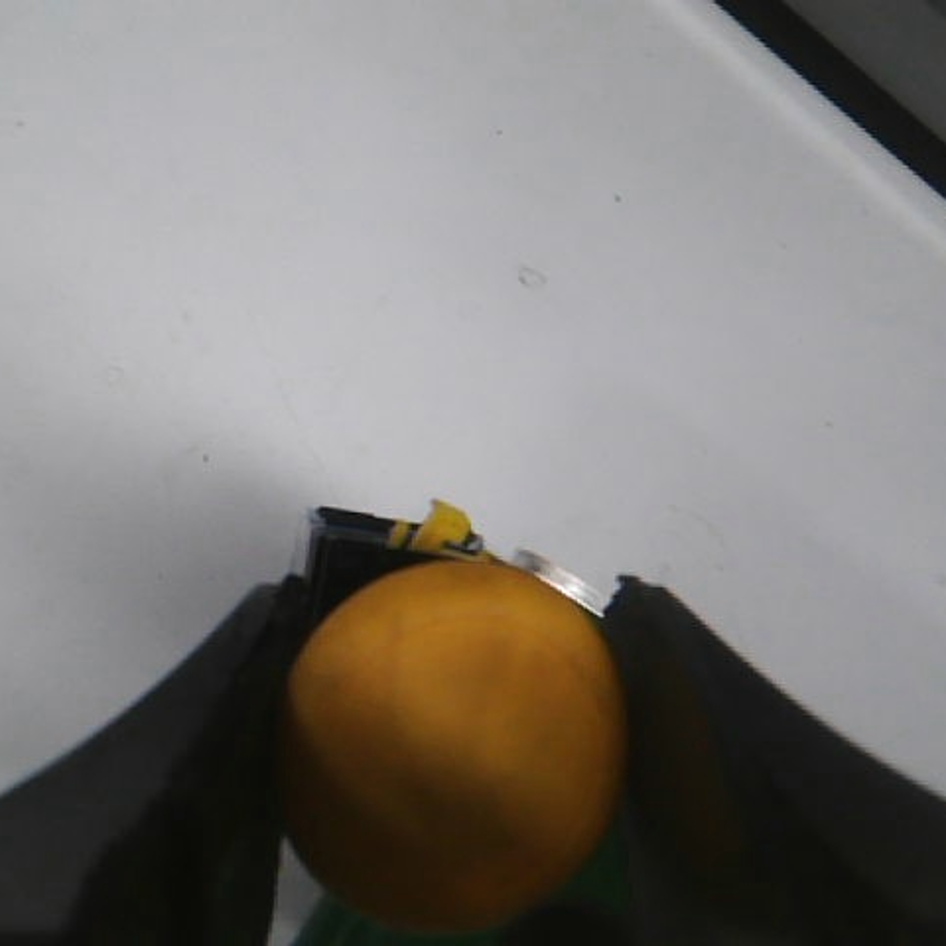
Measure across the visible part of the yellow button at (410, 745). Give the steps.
True size ~ 3.7 cm
Edge pixels: (282, 745), (623, 745)
Size in pixels = 623 - 282 = 341 px
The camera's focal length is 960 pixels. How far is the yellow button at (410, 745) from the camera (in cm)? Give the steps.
Distance = focal length * true size / size in pixels = 960 * 3.7 / 341 = 10.4 cm
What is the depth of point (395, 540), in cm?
14.8
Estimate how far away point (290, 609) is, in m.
0.12
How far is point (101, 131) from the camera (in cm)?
27.0
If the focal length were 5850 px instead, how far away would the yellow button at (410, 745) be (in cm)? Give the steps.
Distance = focal length * true size / size in pixels = 5850 * 3.7 / 341 = 63.5 cm
